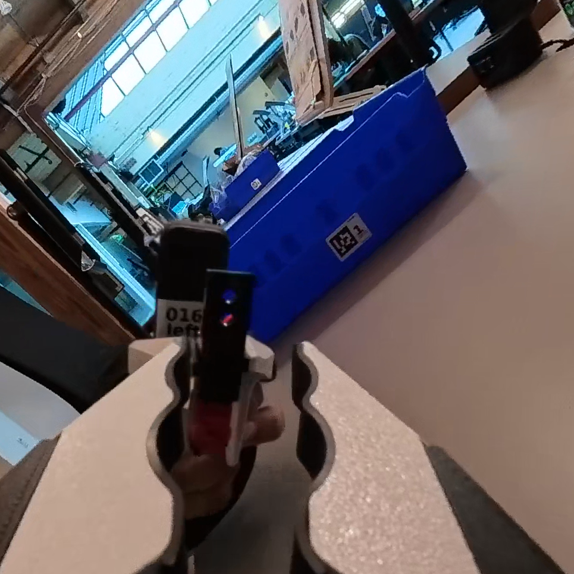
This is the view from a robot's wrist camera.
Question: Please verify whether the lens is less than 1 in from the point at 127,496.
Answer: no

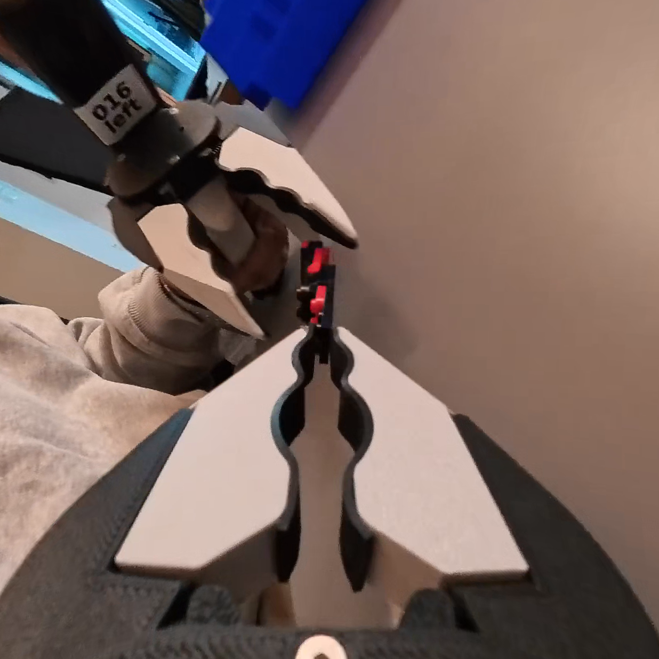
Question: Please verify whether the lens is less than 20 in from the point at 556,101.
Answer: yes

